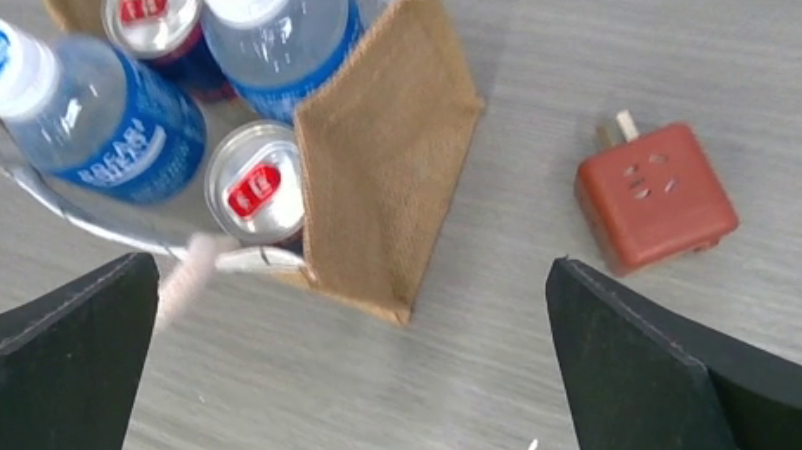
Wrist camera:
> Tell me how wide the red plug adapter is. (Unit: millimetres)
60
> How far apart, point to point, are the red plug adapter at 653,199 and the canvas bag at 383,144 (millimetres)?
128
